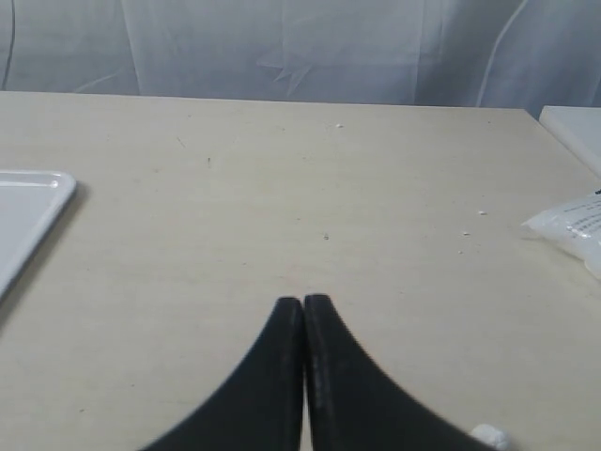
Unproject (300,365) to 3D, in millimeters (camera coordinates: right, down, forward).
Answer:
(0, 32, 92)

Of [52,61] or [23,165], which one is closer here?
[23,165]

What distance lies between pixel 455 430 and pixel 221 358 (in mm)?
268

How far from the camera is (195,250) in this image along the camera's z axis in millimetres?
397

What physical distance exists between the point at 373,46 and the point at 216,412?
2.375 feet

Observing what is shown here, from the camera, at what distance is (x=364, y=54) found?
2.402 ft

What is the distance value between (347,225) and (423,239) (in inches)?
2.74

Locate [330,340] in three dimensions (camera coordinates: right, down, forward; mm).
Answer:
(6, 26, 91)

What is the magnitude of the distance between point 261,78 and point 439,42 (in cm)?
28.2

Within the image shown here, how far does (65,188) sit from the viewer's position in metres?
0.45

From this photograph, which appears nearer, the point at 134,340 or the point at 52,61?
the point at 134,340

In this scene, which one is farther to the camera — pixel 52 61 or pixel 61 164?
pixel 52 61

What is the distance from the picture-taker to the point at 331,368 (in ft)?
0.27

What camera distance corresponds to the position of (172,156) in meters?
0.53

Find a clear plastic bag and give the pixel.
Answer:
[573,226]

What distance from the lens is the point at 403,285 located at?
0.37 metres

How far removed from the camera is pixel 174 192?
0.47 meters

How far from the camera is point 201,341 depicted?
320 mm
